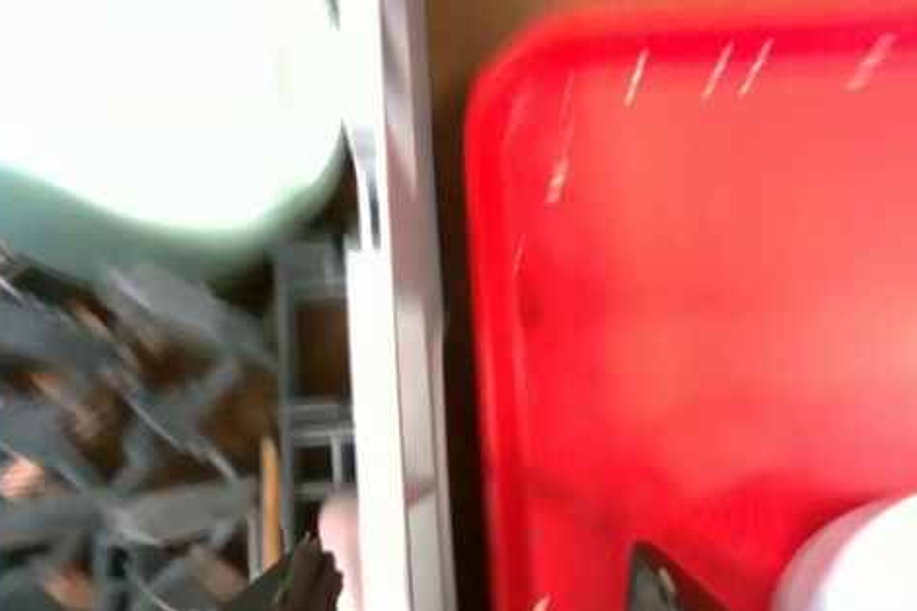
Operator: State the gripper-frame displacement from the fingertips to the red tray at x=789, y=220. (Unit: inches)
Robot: 4.6 to the right, 0.4 up, 6.6 forward
